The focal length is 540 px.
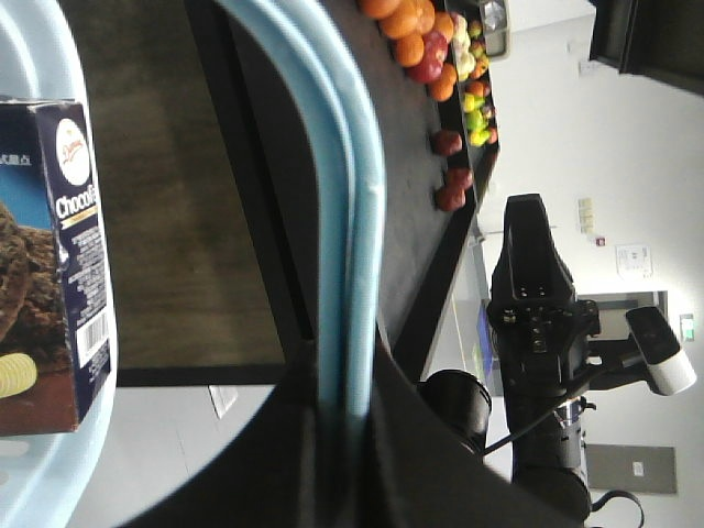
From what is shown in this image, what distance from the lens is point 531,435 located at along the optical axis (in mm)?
406

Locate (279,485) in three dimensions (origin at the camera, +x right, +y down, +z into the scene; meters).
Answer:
(-0.007, 0.030, 0.067)

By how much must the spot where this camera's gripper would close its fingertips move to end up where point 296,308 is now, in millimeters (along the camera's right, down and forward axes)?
(-67, 72, 726)

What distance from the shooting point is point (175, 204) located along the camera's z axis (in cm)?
85.2

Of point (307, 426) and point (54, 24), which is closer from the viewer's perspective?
point (307, 426)

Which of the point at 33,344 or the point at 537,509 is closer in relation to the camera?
the point at 537,509

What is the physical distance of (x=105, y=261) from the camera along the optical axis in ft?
0.797

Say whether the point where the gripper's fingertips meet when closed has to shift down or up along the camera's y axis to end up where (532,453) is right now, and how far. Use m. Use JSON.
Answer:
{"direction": "down", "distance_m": 0.128}

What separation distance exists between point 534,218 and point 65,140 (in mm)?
294

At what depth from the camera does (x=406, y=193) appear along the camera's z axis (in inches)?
49.73

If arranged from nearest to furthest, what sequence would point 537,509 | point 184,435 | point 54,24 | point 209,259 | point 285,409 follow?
point 537,509
point 285,409
point 54,24
point 209,259
point 184,435

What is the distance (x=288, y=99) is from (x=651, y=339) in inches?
18.94

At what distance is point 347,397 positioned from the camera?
8.7 centimetres

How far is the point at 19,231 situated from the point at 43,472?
0.342 feet

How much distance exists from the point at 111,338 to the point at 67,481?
0.202ft

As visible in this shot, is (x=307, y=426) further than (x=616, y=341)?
No

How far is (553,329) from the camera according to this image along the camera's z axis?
1.244ft

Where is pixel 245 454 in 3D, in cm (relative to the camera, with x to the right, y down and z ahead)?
(-1.3, 2.9, 7.4)

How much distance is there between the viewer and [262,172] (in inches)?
29.96

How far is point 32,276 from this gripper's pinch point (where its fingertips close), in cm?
14.2

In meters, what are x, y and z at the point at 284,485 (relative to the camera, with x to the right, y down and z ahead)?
(-0.007, 0.030, 0.067)

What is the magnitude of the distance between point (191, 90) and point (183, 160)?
0.349 feet

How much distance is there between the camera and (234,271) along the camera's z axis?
2.821 ft

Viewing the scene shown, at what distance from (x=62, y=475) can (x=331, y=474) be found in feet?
0.635

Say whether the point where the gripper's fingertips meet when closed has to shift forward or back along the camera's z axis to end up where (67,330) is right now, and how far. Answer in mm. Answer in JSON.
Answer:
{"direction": "forward", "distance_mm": 89}

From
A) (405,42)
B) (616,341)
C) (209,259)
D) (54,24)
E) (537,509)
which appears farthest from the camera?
(405,42)

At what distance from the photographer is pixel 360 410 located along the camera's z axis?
90 mm
